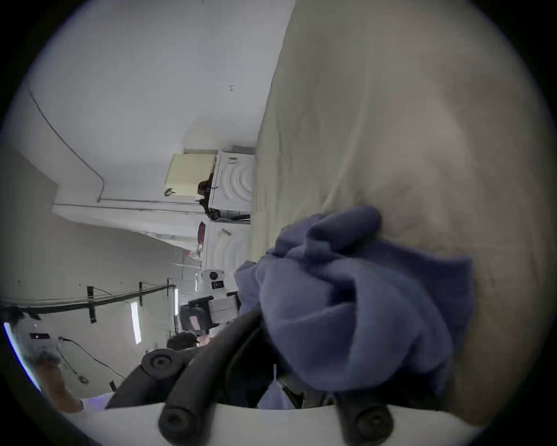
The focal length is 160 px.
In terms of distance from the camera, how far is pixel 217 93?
2.878 ft

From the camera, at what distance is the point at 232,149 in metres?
1.53

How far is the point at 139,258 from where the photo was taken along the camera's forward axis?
2.96 metres

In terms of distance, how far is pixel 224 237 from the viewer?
116.7cm

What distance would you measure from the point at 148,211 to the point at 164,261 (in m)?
2.15

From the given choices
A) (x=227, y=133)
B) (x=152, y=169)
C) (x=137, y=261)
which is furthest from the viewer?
(x=137, y=261)

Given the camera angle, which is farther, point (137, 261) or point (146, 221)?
point (137, 261)

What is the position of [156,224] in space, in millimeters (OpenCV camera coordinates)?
(-1746, 16, 1950)

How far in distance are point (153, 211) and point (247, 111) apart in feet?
6.41

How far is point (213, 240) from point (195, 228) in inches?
45.69

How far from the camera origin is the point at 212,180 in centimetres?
128.6

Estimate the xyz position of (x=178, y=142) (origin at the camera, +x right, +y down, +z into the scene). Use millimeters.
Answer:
(-994, -811, 1325)

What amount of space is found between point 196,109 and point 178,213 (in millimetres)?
1515

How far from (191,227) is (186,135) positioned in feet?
4.09

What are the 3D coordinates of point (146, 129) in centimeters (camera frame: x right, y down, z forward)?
(-123.7, -88.2, 105.6)

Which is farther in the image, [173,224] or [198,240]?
[173,224]

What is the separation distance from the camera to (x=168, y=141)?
4.208ft

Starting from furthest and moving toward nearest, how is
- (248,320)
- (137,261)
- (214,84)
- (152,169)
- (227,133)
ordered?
(137,261), (152,169), (227,133), (214,84), (248,320)

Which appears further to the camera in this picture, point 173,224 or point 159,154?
point 173,224

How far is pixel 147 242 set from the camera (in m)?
3.25

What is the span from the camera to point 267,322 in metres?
0.07

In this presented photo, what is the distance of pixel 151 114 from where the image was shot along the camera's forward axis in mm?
910

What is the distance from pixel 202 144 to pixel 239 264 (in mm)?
1211
